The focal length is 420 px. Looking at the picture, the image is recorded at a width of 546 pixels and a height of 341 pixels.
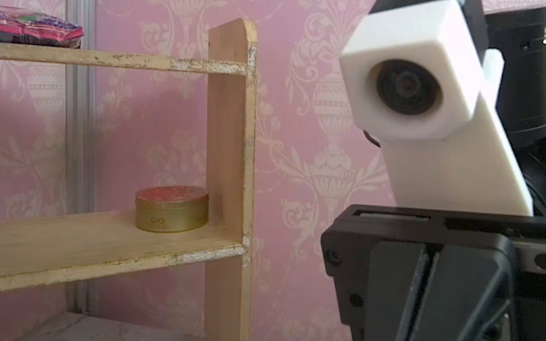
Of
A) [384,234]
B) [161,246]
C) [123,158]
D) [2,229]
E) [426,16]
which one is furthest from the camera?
[123,158]

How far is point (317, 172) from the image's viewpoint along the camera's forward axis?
2.348 ft

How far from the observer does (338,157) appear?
2.294 feet

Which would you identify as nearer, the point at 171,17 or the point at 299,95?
the point at 299,95

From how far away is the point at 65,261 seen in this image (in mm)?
501

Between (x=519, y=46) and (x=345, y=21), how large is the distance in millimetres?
518

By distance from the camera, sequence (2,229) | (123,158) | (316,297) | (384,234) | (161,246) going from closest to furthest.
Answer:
(384,234), (161,246), (2,229), (316,297), (123,158)

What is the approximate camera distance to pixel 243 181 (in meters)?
0.530

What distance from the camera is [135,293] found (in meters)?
0.865

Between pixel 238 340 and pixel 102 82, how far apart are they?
512mm

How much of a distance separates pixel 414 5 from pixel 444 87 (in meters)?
0.024

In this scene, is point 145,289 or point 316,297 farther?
point 145,289

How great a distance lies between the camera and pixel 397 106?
0.124 meters

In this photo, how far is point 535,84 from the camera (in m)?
0.176

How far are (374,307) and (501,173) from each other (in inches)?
2.36

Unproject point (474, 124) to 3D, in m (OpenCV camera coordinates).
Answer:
(0.066, -0.014, 0.127)

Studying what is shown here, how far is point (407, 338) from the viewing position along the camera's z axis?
0.121m

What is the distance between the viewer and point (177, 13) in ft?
2.474

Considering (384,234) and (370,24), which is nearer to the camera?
(370,24)

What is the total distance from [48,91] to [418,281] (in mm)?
795

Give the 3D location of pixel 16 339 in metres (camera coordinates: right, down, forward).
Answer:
(-0.407, 0.254, 0.760)

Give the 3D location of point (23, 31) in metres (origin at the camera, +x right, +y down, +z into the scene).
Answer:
(-0.231, -0.125, 0.428)
